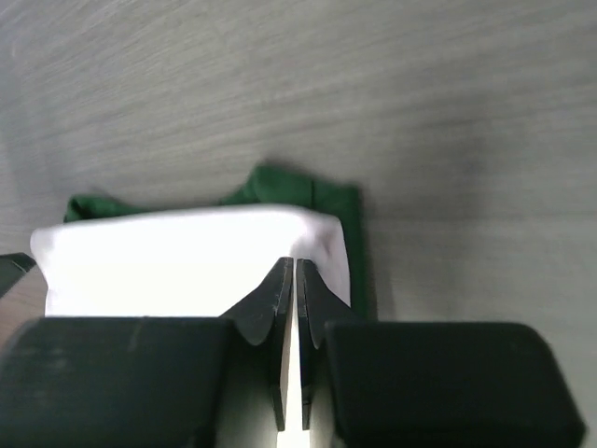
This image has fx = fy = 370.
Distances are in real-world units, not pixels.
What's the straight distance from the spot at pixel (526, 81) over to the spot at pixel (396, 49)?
About 4.3 cm
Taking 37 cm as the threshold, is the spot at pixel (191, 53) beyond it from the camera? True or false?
False
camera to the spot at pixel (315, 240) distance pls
About 13.7 cm
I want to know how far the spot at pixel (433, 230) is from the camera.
About 13.4 cm
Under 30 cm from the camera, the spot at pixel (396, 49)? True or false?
True
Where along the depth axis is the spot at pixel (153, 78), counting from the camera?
About 19.5 cm
